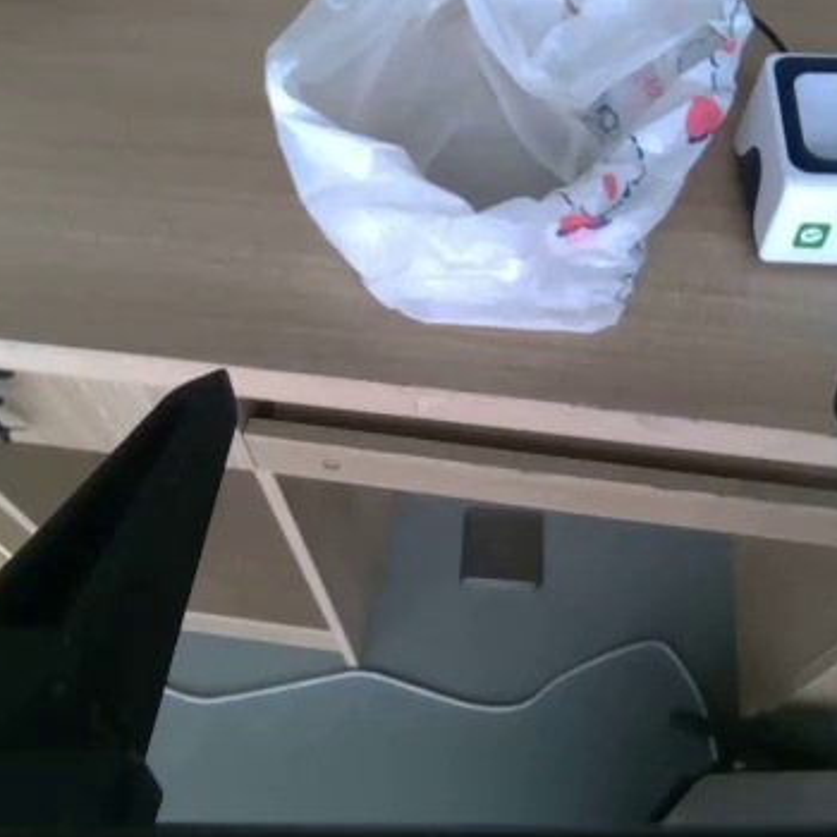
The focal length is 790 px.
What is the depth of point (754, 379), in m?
0.42
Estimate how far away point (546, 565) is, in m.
1.12
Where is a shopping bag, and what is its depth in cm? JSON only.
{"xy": [496, 149], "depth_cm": 50.6}
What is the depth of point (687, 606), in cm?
108.9
